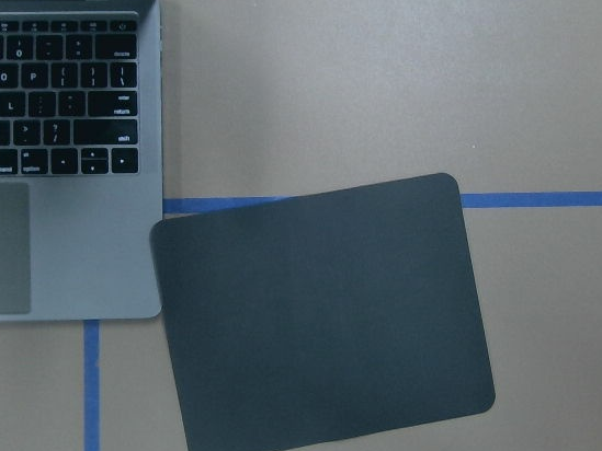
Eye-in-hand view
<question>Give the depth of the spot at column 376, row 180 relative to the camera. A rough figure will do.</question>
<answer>about 342 mm</answer>
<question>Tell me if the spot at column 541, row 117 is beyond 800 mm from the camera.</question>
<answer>no</answer>
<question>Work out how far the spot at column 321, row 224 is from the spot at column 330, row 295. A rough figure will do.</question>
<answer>about 48 mm</answer>
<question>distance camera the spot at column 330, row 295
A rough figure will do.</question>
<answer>about 340 mm</answer>
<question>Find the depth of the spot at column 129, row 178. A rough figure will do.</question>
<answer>about 336 mm</answer>
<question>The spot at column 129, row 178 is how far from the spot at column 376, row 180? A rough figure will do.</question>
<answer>about 164 mm</answer>
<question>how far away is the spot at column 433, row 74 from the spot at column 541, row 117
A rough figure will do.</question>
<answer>about 80 mm</answer>
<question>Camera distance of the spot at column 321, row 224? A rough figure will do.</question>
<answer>about 341 mm</answer>
